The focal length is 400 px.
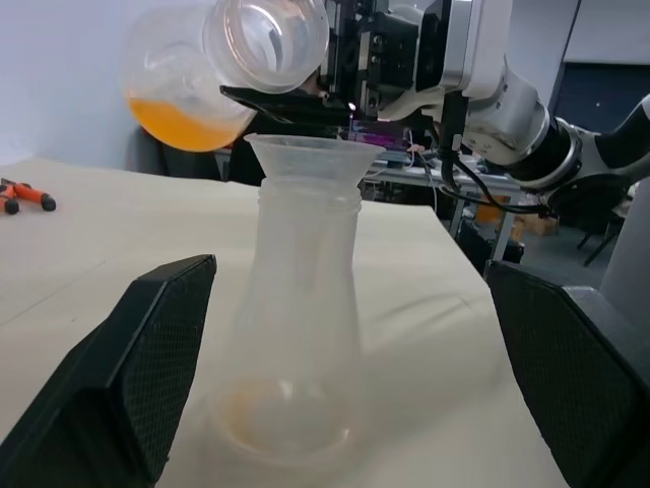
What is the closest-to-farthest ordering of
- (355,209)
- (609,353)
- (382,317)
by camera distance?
(609,353), (355,209), (382,317)

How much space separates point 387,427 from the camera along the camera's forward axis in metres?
0.225

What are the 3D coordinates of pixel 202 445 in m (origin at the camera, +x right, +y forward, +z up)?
(-0.061, 0.197, -0.100)

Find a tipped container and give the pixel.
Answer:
[219,67]

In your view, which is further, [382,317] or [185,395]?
[382,317]

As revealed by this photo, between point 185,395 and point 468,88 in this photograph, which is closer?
point 185,395

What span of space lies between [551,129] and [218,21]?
0.844 feet

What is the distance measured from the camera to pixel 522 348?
8.3 centimetres

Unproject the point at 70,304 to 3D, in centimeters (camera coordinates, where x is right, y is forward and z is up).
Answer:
(-20.6, 32.0, -4.9)

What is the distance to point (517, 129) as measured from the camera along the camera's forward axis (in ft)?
0.953

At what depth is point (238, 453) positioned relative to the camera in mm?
196

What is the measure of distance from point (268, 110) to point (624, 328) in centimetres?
18.6

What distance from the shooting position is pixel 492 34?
203 mm

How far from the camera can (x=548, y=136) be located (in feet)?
1.012

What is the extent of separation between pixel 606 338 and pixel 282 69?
17.9cm

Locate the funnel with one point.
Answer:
(312, 160)

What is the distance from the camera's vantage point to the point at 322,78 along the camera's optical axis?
0.208m

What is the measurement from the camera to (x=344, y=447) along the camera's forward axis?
0.686 ft

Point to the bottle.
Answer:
(294, 336)

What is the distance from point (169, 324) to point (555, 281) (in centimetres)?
7.1
